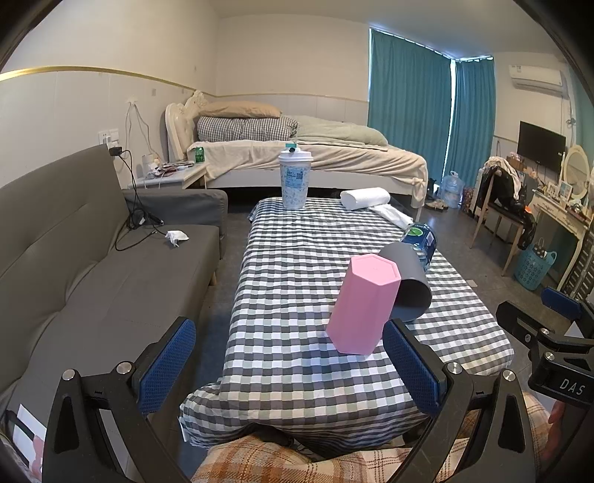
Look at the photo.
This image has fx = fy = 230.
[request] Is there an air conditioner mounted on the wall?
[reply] Yes, there is.
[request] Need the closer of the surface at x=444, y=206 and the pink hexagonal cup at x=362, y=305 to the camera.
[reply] the pink hexagonal cup at x=362, y=305
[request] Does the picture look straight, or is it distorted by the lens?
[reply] Distorted, with a wide-angle fisheye look.
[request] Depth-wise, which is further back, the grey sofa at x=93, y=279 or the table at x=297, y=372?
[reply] the grey sofa
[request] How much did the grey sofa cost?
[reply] The photo can't show what the sofa cost.
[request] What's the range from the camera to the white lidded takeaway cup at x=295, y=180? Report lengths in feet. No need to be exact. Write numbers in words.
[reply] two feet
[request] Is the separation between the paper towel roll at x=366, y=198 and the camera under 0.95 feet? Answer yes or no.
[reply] no
